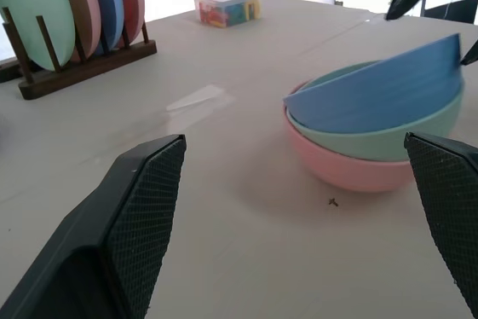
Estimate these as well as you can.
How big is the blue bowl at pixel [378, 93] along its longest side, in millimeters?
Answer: 117 millimetres
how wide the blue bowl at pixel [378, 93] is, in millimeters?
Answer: 43 millimetres
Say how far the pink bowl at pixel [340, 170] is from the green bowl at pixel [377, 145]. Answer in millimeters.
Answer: 35 millimetres
